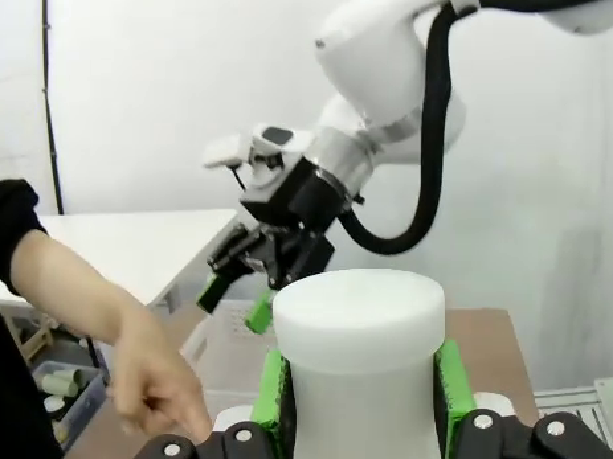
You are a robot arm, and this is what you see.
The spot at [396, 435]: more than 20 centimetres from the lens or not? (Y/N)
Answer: N
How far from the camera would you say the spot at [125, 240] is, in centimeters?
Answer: 118.9
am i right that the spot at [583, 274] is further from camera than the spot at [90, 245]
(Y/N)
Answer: Y
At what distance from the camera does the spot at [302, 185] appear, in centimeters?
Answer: 44.6
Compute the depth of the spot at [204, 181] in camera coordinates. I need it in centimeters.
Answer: 143.6
